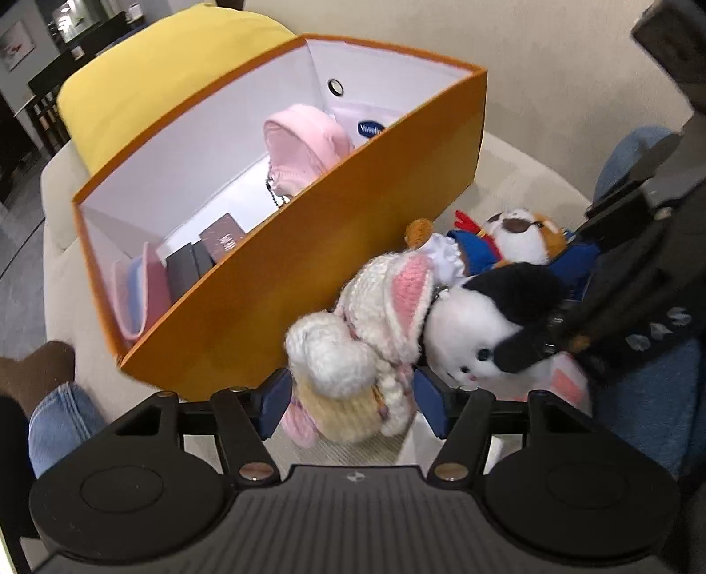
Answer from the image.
### how much further is the spot at (x=200, y=194) than the spot at (x=458, y=354) from the cam
Roughly is fine. Spell it out.
sixteen centimetres

### depth from camera for the spot at (x=233, y=273)
Roughly is fine. Spell it out.
thirteen centimetres

### Determine the distance from the spot at (x=95, y=210) to the spot at (x=350, y=208). Roughly is fine. Spell it out.
twenty-four centimetres

### Depth reading at the spot at (x=95, y=210)? Roughly is fine. Spell it out.
twenty-two centimetres

### So how far is the spot at (x=458, y=354) from the spot at (x=333, y=150)? Roughly is fine. Spell it out.
eleven centimetres

### When you look at this picture and think about how far things are from the camera, which would you say is nearer, the spot at (x=378, y=238) or the spot at (x=333, y=150)?
the spot at (x=333, y=150)

### How far does the camera sit from the spot at (x=350, y=208)? Roughly is fine. Spell it out.
sixteen centimetres

### How far does the spot at (x=200, y=194) sit from the spot at (x=378, y=238)? Roughly is fine. Spell it out.
twenty-one centimetres

